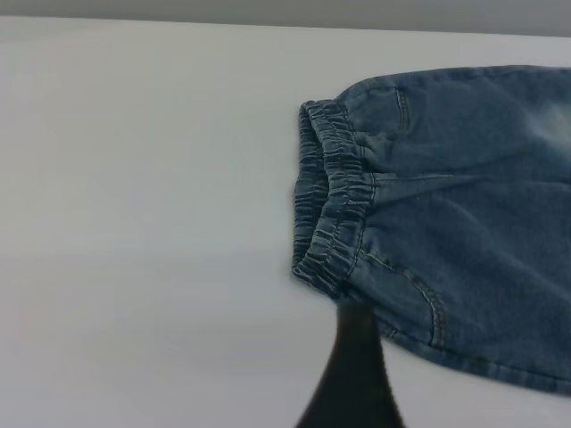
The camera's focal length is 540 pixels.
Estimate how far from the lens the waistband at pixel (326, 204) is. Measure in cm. approximately 50.7 centimeters
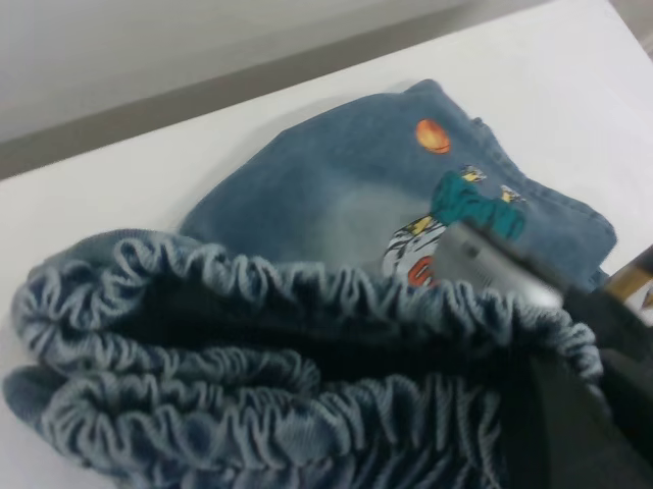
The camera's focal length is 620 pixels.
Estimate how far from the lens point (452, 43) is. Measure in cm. approximately 47.3 centimeters
